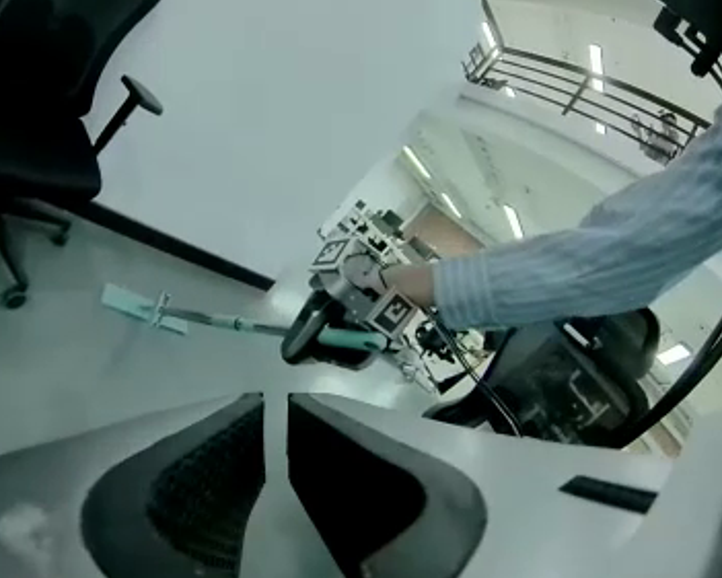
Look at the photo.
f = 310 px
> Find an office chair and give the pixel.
x=29, y=77
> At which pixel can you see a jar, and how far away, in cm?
not in this picture
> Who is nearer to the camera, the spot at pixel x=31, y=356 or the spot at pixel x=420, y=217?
the spot at pixel x=31, y=356
